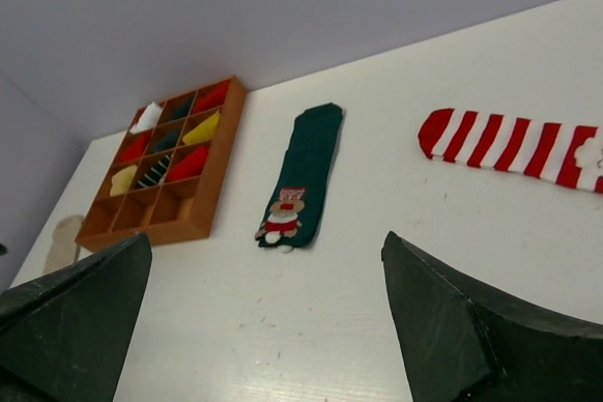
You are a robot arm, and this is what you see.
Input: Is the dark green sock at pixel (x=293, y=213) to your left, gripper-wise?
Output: no
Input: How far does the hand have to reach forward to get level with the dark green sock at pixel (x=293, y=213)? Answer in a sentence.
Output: Depth-wise, along the approach, the dark green sock at pixel (x=293, y=213) lies in front of the fingers by 26.1cm.
